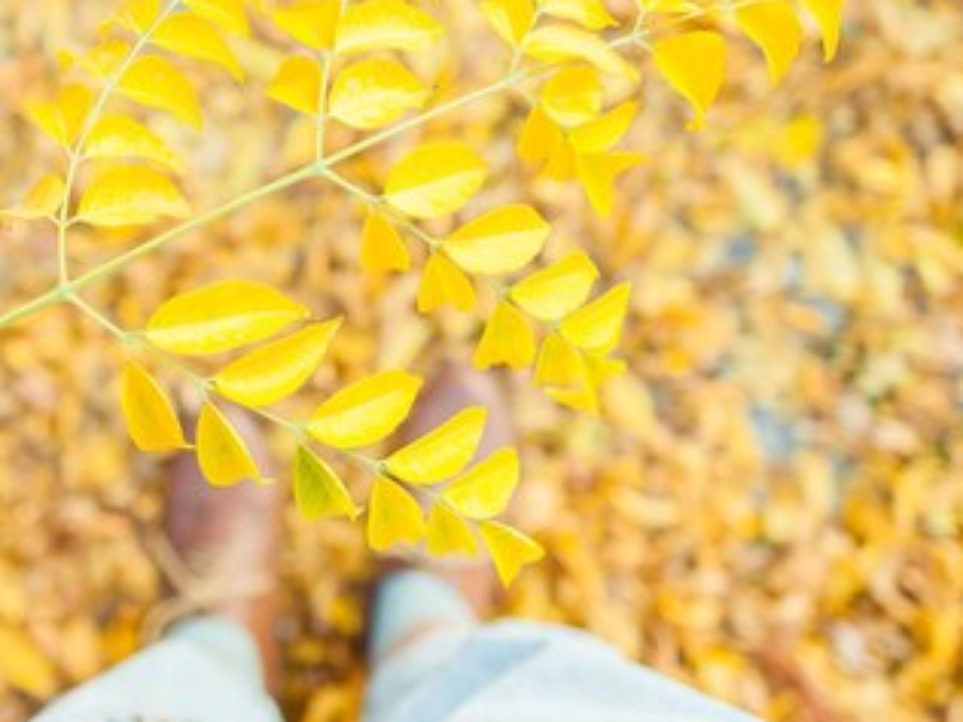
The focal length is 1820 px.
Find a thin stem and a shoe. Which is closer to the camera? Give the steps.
Thin stem: at (297, 175), depth ≈ 67.7 cm
Shoe: at (495, 437), depth ≈ 128.9 cm
Comparison: 67.7 < 128.9
Closer: thin stem
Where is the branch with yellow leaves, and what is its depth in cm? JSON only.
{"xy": [406, 196], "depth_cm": 66.4}
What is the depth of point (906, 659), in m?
1.259
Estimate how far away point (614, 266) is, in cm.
127.9
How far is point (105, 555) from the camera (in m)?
1.295
